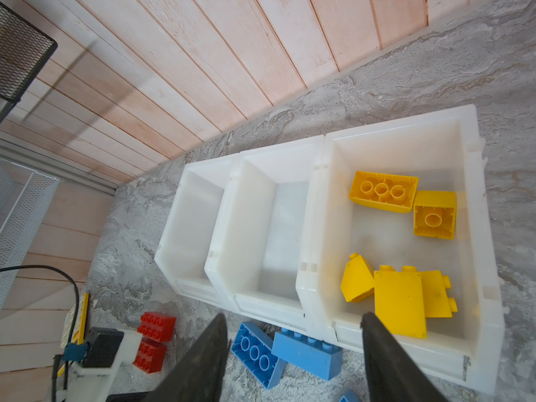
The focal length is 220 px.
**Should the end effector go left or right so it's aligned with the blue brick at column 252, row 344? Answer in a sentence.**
To grasp the blue brick at column 252, row 344, the jaws have to slide left.

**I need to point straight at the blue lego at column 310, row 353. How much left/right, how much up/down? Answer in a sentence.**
To aim the arm at the blue lego at column 310, row 353, jog it 17 mm right and 130 mm down.

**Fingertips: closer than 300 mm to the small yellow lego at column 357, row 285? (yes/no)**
Yes

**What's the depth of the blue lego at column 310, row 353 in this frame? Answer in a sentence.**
The picture puts the blue lego at column 310, row 353 at a depth of 210 mm.

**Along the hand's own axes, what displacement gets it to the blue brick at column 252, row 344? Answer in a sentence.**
Using the gripper's own axes, the move from the fingertips to the blue brick at column 252, row 344 is 45 mm left, 168 mm down and 97 mm forward.

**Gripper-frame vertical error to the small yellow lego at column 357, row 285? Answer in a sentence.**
The gripper's vertical error to the small yellow lego at column 357, row 285, expressed in its own frame, is 72 mm down.

